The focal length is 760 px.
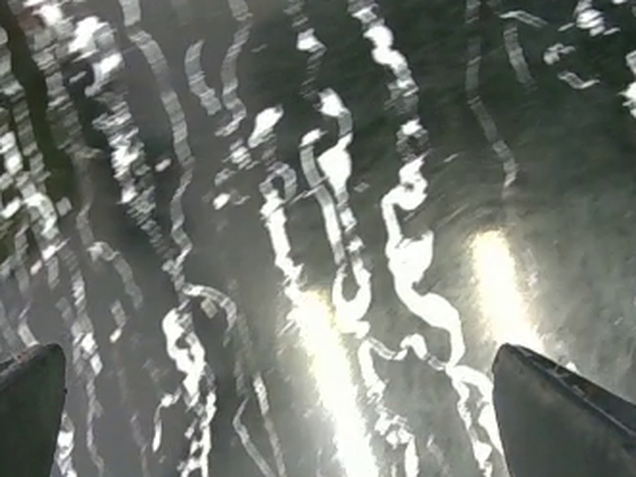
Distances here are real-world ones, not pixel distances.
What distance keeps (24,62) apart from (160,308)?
0.651 ft

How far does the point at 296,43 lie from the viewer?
1.257 ft

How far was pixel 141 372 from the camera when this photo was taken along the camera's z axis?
48.7cm

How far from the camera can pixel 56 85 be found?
0.493m

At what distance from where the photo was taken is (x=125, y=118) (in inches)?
18.14

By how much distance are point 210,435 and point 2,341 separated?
217 millimetres

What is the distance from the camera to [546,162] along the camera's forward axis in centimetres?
32.2

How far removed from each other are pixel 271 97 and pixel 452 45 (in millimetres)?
103

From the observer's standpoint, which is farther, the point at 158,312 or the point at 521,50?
the point at 158,312

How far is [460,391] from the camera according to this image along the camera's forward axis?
359 millimetres

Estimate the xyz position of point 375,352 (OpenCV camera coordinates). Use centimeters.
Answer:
(2.9, 5.8, 38.3)

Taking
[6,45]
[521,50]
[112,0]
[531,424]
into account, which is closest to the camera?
[531,424]

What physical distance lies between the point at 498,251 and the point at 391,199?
0.058 m

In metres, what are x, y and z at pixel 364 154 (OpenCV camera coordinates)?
(0.022, -0.040, 0.370)

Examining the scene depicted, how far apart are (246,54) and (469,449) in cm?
23.1

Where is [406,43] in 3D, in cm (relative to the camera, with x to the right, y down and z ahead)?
(4.0, -8.9, 35.0)

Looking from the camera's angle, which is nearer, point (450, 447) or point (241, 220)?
point (450, 447)

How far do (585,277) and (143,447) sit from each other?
1.034 ft

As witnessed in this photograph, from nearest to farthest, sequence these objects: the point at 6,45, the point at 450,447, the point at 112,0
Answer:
the point at 450,447
the point at 112,0
the point at 6,45

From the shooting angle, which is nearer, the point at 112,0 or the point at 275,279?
the point at 275,279

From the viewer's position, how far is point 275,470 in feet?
1.419

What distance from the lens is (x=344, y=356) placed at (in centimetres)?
39.4

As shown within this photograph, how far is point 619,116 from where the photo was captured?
0.303 metres
